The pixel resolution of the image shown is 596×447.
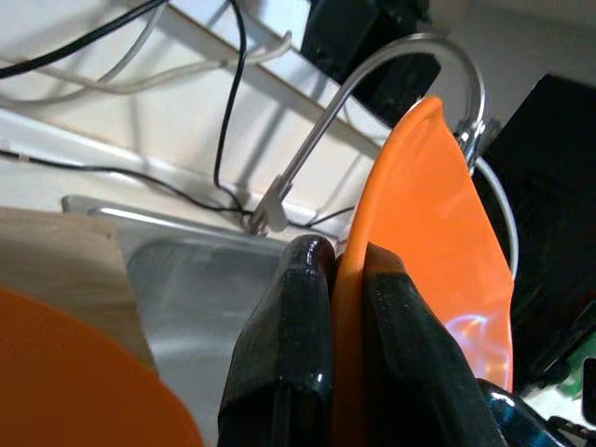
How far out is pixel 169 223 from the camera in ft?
1.406

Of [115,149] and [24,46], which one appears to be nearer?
[24,46]

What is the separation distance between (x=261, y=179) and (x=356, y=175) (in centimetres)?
20.5

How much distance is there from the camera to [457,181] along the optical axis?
0.524ft

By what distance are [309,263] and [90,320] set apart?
0.755ft

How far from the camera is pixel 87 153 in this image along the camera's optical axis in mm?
406

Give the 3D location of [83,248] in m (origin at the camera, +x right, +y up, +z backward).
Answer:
(-0.175, -0.017, -0.302)

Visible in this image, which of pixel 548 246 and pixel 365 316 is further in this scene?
pixel 548 246

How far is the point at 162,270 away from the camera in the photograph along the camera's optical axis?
1.374 feet

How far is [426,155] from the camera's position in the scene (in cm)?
13.8

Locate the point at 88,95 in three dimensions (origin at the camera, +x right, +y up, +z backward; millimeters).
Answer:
(-216, 133, -379)

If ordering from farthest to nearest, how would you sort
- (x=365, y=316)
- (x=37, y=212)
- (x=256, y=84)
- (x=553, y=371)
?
(x=553, y=371)
(x=256, y=84)
(x=37, y=212)
(x=365, y=316)

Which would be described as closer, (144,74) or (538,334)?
(144,74)

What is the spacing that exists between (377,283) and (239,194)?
0.497m

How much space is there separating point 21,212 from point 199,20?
0.787ft

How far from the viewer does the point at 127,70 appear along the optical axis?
0.383m

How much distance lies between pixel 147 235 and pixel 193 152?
148mm

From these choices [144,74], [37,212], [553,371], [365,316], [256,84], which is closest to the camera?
[365,316]

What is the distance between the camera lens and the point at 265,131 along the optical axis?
529 millimetres

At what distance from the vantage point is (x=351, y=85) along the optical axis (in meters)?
0.475

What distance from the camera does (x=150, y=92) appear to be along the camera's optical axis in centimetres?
41.1

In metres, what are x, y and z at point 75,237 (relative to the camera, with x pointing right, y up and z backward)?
(-0.185, -0.008, -0.307)

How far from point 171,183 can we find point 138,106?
10.6 centimetres
